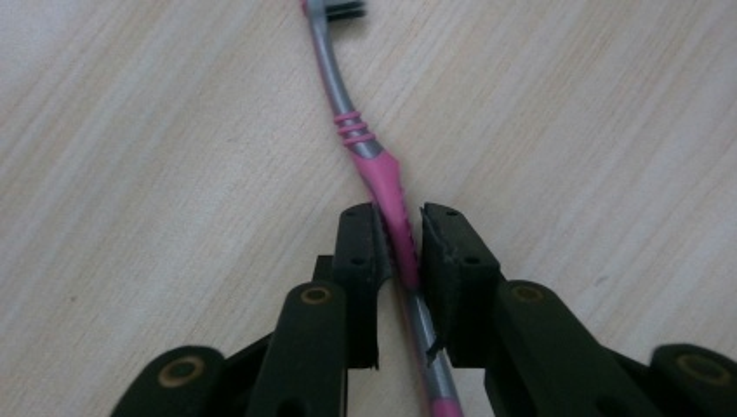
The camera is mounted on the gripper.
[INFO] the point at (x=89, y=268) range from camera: 4 in
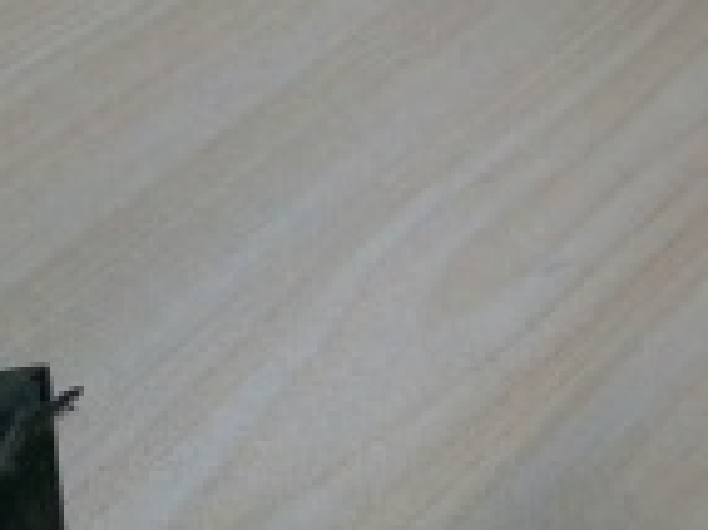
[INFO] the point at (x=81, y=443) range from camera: 5 in
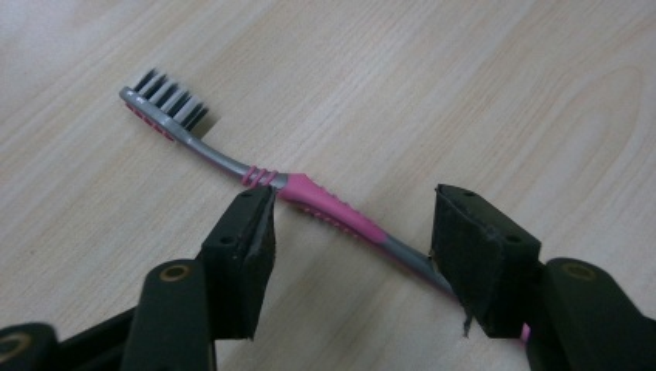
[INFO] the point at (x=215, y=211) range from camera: 5 in
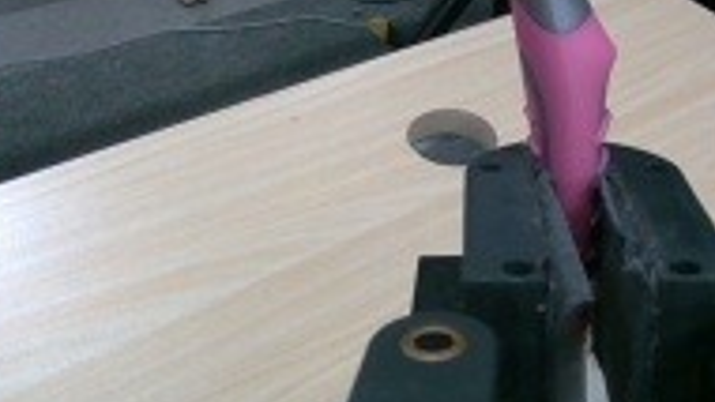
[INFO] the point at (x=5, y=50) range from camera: 63 in
